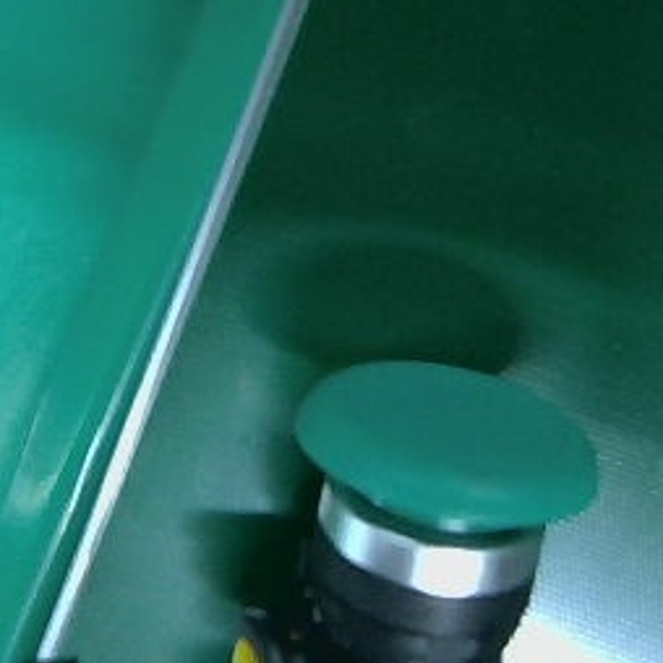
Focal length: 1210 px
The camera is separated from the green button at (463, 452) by 0.15 meters.
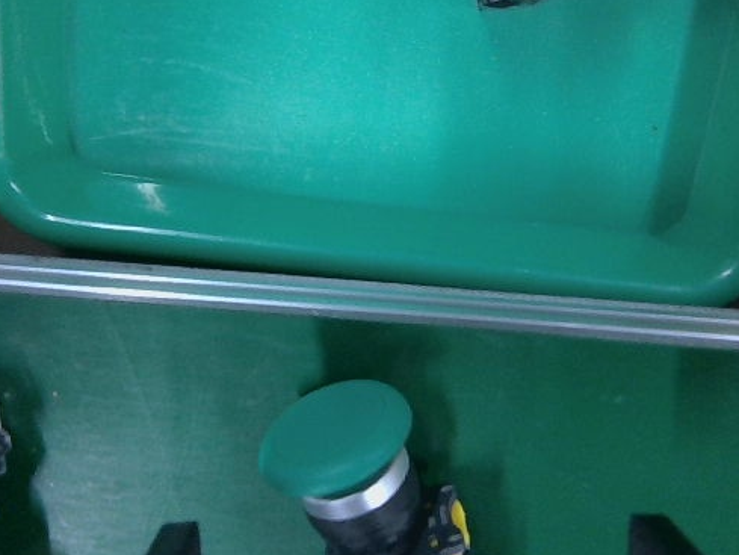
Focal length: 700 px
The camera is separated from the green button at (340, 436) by 0.18 meters.
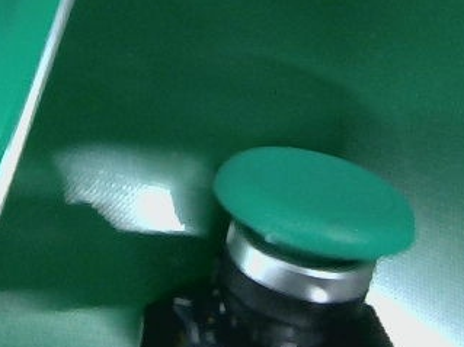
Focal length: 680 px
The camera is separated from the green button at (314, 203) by 0.13 meters.
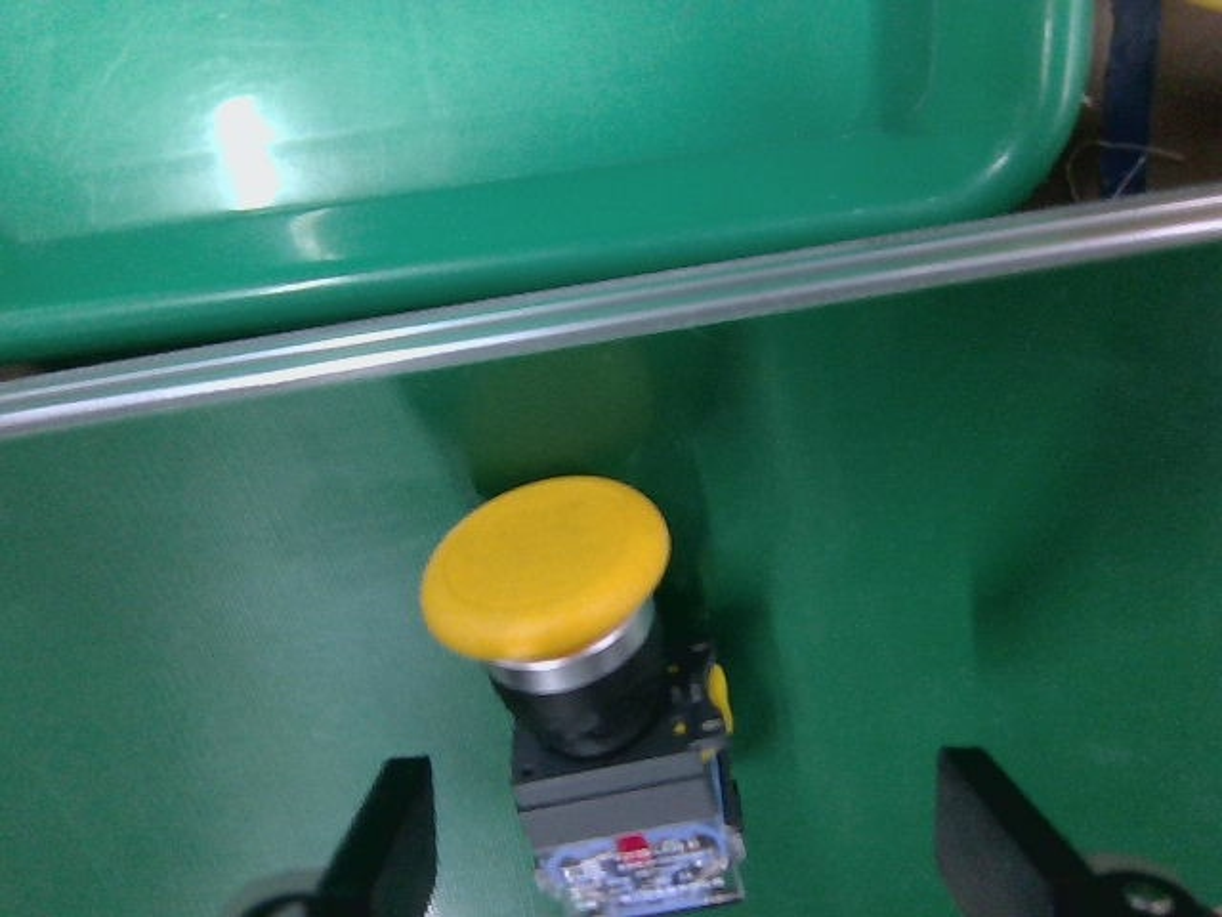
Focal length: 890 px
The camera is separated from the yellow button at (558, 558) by 0.14 meters.
